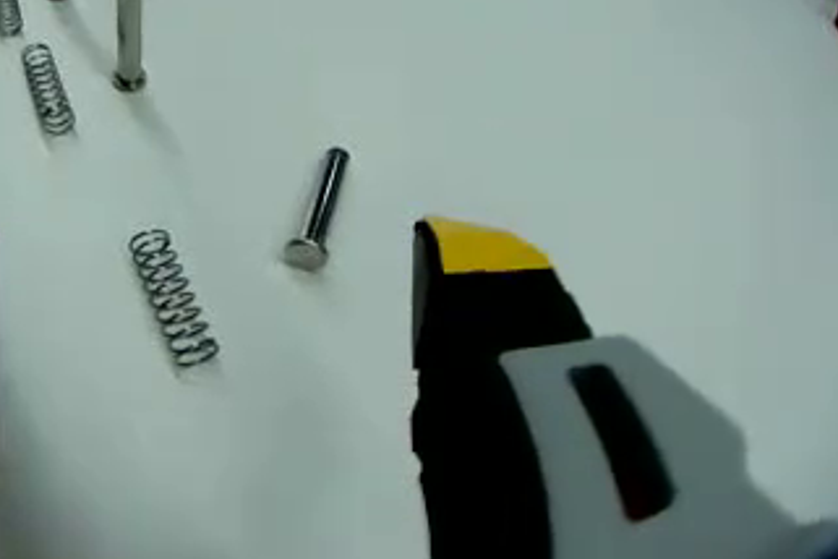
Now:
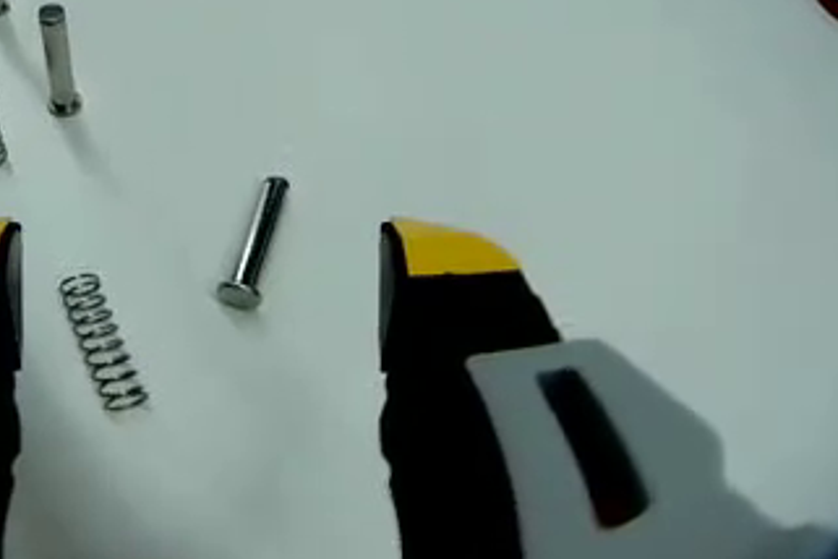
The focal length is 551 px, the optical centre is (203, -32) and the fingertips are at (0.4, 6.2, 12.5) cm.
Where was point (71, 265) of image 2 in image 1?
[142, 222]
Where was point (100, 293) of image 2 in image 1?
[170, 249]
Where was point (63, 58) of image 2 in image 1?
[135, 33]
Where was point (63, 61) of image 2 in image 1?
[134, 36]
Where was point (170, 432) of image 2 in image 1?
[233, 390]
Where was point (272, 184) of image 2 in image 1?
[334, 154]
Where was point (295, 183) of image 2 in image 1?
[354, 156]
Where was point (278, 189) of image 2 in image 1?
[339, 159]
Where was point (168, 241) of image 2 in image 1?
[233, 206]
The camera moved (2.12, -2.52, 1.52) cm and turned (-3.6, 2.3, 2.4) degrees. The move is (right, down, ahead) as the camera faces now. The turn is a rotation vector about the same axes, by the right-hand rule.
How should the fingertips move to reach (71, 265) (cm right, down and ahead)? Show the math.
Same point in image 1: (142, 222)
Lens distortion: too large to triangulate
Depth ≈ 18.5 cm
Right of the camera ≈ -5.0 cm
Down from the camera ≈ 11.4 cm
From the fingertips = (right, down, depth) - fingertips = (-5.0, 11.4, 18.5) - (0.4, 6.2, 12.5) = (-5.4, 5.2, 6.0) cm
Between the fingers? no
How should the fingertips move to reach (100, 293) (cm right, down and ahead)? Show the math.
Same point in image 1: (170, 249)
Lens distortion: too large to triangulate
Depth ≈ 17.6 cm
Right of the camera ≈ -3.8 cm
Down from the camera ≈ 12.1 cm
From the fingertips = (right, down, depth) - fingertips = (-3.8, 12.1, 17.6) - (0.4, 6.2, 12.5) = (-4.2, 5.9, 5.1) cm
Between the fingers? no
